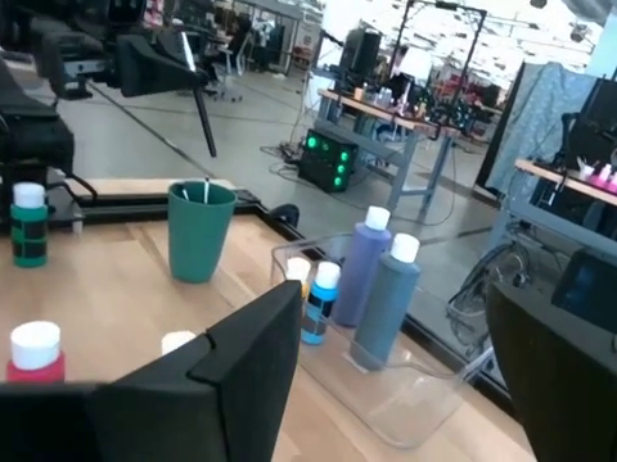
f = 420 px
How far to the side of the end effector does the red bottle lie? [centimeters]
23.1 cm to the left

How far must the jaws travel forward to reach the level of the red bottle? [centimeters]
13.6 cm

